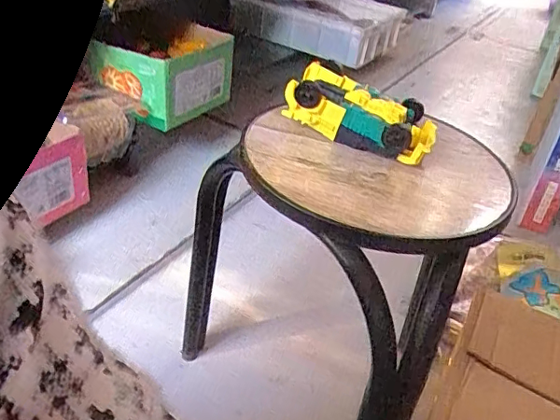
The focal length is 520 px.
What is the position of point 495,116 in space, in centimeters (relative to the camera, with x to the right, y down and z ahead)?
(76.6, -33.4, 185.1)

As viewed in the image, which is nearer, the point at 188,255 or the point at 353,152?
the point at 353,152

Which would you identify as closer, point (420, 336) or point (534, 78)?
point (420, 336)

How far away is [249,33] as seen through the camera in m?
1.999

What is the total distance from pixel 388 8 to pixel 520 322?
1478mm

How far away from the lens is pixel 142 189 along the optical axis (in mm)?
1173

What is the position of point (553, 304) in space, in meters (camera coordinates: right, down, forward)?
(0.446, 0.154, 0.846)

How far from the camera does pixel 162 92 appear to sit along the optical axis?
44.07 inches

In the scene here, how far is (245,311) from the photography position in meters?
0.930

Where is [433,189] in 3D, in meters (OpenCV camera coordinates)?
(0.148, -0.020, 0.502)

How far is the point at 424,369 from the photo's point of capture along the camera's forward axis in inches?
18.18

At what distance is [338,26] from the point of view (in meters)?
1.688

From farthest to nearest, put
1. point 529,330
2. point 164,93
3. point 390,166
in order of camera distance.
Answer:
point 164,93 → point 529,330 → point 390,166

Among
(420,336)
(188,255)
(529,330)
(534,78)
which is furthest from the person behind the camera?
(534,78)

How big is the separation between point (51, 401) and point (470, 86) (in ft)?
6.339

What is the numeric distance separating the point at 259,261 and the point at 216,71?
1.699 feet

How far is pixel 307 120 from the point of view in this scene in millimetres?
545

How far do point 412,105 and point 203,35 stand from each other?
0.867m

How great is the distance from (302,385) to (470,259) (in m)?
0.379

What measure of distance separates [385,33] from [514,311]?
1398 millimetres

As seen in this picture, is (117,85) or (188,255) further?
(117,85)

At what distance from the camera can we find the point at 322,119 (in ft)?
1.764

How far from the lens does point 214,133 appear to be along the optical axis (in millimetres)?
1386
